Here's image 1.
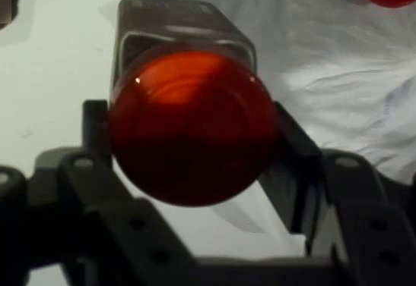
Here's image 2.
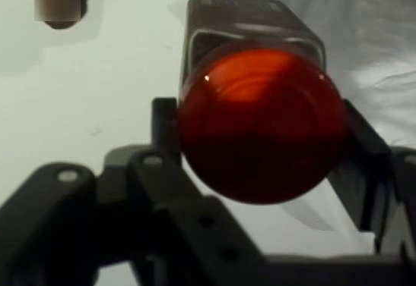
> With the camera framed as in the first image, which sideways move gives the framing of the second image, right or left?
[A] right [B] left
[B] left
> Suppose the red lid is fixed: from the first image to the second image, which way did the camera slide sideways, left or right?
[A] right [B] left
[B] left
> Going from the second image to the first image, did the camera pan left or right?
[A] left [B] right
[B] right
